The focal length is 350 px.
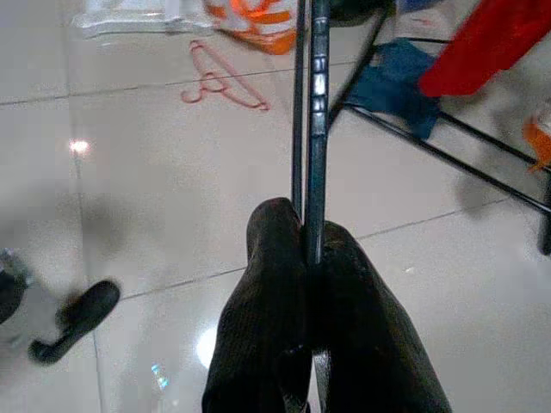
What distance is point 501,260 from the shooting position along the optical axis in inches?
35.00

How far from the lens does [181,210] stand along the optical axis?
2.750ft

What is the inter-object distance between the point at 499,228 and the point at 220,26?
0.977 m

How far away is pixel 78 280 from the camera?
752mm

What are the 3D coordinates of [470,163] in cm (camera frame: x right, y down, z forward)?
(57.1, -11.5, 100.2)

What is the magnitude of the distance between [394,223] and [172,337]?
23.27 inches

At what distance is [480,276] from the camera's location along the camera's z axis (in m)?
0.865

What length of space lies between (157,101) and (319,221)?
98.5cm

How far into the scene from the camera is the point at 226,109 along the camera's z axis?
96.6cm

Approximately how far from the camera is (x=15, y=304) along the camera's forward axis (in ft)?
1.511

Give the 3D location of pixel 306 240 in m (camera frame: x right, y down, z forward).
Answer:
(0.007, 0.008, 0.073)

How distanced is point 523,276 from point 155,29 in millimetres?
1231

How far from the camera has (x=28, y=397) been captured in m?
0.660

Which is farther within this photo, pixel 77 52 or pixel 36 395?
pixel 77 52

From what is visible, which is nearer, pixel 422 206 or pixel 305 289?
pixel 305 289

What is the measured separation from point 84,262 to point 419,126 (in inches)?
36.89

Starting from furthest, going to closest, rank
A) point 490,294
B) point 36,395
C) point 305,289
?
point 490,294 → point 36,395 → point 305,289

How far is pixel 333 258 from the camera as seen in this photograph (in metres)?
0.071

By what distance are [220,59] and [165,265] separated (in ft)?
2.055

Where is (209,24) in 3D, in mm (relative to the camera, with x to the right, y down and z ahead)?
(-193, -539, 1047)

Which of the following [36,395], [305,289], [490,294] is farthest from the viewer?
[490,294]

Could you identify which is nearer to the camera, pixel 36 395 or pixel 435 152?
pixel 36 395

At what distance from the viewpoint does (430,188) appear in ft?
3.098
